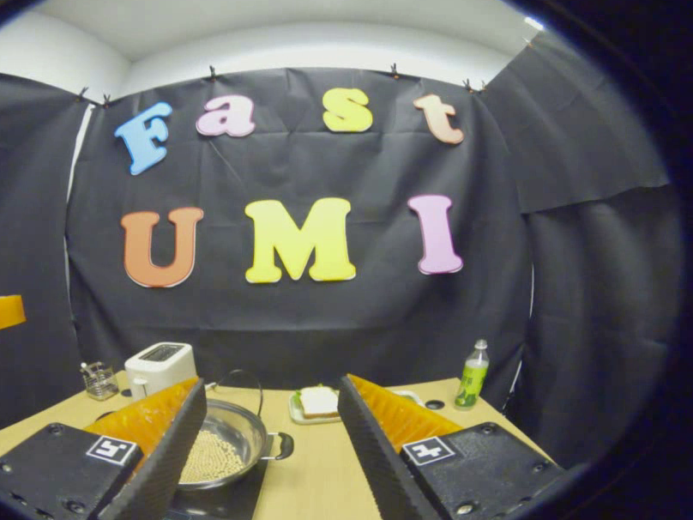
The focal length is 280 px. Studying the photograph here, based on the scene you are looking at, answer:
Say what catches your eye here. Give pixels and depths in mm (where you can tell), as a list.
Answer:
- green bottle (472, 376): 572 mm
- cooktop (208, 517)
- pot (221, 449): 338 mm
- small wire holder (95, 380)
- wooden table (311, 483)

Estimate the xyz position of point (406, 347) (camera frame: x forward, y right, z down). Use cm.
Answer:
(91.0, 22.6, 33.8)

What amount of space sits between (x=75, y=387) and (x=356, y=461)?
94.0 cm

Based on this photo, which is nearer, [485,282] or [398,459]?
[398,459]

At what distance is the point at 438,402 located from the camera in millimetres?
639

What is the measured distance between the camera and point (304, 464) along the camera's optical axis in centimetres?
38.5

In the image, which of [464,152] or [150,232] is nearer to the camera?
[150,232]

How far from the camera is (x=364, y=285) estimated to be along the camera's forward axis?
91.2 cm

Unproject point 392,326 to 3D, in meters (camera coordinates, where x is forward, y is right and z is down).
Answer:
(0.905, 0.164, 0.249)

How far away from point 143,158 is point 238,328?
2.698 ft

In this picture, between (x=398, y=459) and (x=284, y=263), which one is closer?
(x=398, y=459)

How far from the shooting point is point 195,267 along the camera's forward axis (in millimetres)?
828

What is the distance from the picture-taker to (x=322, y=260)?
35.98 inches

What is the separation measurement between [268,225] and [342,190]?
0.304 metres

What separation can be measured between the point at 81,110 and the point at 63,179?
443 mm

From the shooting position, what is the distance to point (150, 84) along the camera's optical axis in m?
0.904

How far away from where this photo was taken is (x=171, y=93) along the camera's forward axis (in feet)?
2.820

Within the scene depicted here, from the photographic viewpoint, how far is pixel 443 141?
102.3cm
